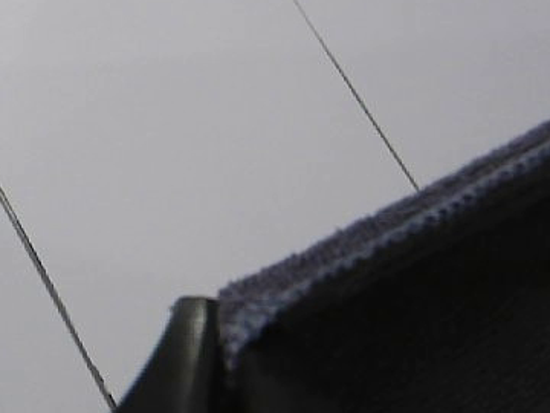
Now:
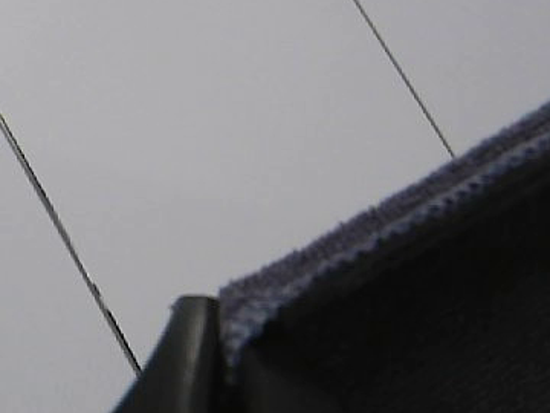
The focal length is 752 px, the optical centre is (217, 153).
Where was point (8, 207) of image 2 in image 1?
[17, 299]
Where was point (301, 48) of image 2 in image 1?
[303, 141]
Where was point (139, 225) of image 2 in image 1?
[145, 317]
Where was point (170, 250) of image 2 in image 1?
hidden
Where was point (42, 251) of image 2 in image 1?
[49, 343]
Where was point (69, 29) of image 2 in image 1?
[79, 124]
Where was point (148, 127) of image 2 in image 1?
[154, 219]
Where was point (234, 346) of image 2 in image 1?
on the gripper
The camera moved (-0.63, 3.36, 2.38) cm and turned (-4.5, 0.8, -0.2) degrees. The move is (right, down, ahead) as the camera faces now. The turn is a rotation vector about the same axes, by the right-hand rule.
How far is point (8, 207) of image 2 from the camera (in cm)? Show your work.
Same point in image 1: (17, 299)
Lens distortion: small
With the camera's turn undone = (17, 299) rotated by (4.5, -0.8, 0.2) degrees = (8, 238)
Shift in y = 238 - 207 = 31 px
Pixels from centre = 238 - 153 = 85 px
Depth = (focal length × move down - pixels from centre × move ahead) / shift = (752 × 3.36 - 85 × 2.38) / 31 = (2526.72 - 202.3) / 31 = 2324.42 / 31 = 75.0 cm
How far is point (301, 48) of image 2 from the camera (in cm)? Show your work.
Same point in image 1: (303, 141)
Lens distortion: small
With the camera's turn undone = (303, 141) rotated by (4.5, -0.8, 0.2) degrees = (293, 82)
Shift in y = 82 - 48 = 34 px
Pixels from centre = 82 - 153 = -71 px
Depth = (focal length × move down - pixels from centre × move ahead) / shift = (752 × 3.36 - (-71) × 2.38) / 34 = (2526.72 - (-168.98)) / 34 = 2695.7 / 34 = 79.3 cm
